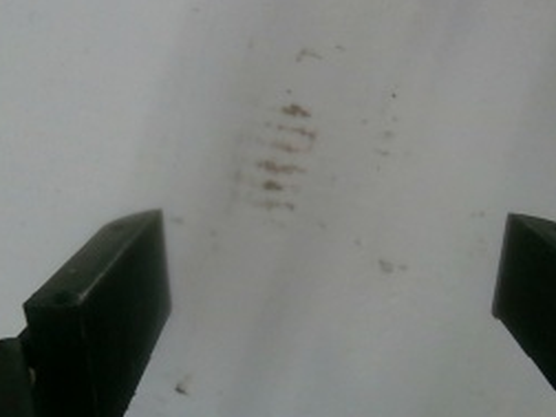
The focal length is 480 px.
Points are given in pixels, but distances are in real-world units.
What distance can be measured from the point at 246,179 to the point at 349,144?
0.208ft

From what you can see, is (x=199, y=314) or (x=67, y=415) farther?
(x=199, y=314)

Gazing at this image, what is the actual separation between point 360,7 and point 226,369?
22.4 cm

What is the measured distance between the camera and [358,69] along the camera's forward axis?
274 mm

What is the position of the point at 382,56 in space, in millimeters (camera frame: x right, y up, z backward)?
(59, 86, -272)

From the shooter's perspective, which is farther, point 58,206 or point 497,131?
point 58,206

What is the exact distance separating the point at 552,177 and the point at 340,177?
0.116 m

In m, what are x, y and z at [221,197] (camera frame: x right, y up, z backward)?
(-0.033, 0.006, -0.284)

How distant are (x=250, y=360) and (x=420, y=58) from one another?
0.200 meters

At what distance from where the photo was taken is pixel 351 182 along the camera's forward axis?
27.4 cm

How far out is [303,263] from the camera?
278 mm

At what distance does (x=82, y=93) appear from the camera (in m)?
0.295

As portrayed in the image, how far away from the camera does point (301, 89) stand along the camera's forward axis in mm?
278

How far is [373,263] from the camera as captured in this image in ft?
0.896

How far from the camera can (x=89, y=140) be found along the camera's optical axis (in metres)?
0.295

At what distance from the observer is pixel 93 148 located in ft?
0.966

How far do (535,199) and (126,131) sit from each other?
9.39 inches

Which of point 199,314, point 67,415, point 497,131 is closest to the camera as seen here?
point 67,415

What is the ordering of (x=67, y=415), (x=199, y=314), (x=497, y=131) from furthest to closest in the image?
1. (x=199, y=314)
2. (x=497, y=131)
3. (x=67, y=415)

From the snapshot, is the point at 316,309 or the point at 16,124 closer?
the point at 316,309

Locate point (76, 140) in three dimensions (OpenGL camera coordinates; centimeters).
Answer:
(-12.3, 4.2, -29.6)

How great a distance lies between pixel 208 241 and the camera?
285 mm

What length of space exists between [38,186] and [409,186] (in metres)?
0.225
